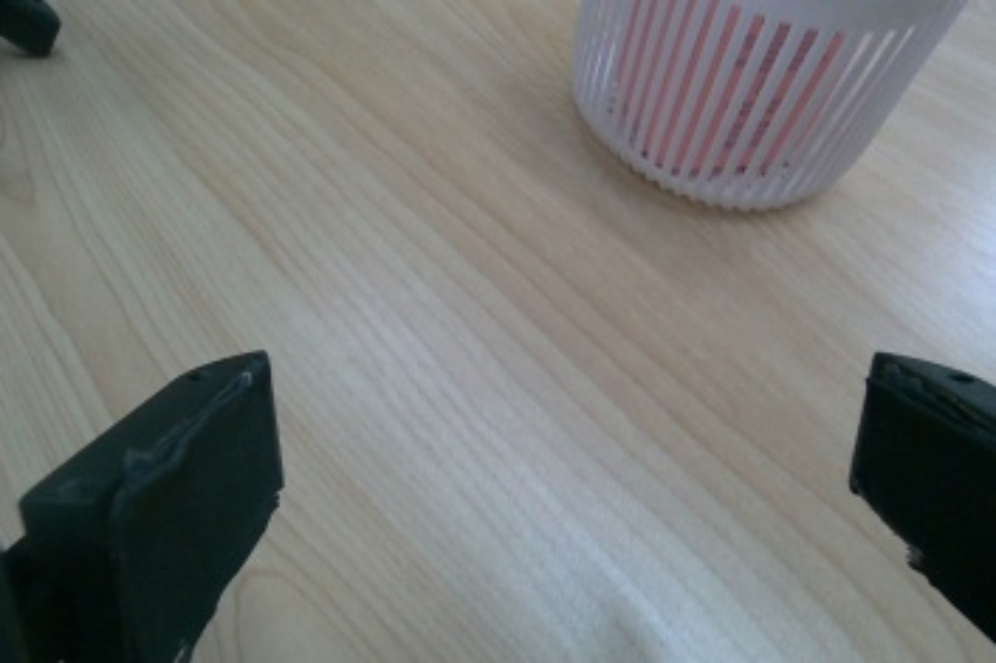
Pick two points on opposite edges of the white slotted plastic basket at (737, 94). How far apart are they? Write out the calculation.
True span ≈ 11.1 cm
Opposite edges: (579, 104), (893, 104)
Span in the image = 893 − 579 = 314 px
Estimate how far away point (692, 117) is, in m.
0.21
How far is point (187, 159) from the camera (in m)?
0.24
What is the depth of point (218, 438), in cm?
7.3
